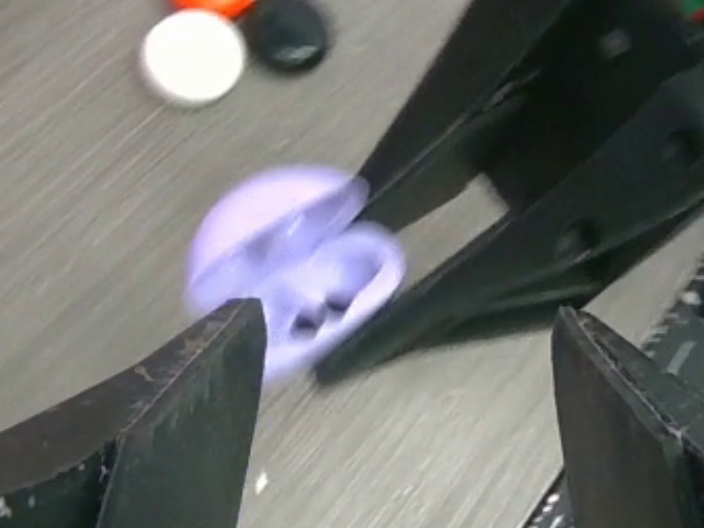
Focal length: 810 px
<question>Do I correct left or right to get aligned with the lilac charging case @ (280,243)?</question>
<answer>left</answer>
<question>Along the approach direction, how far must the gripper still advance to reach the lilac charging case?</question>
<answer>3.4 cm</answer>
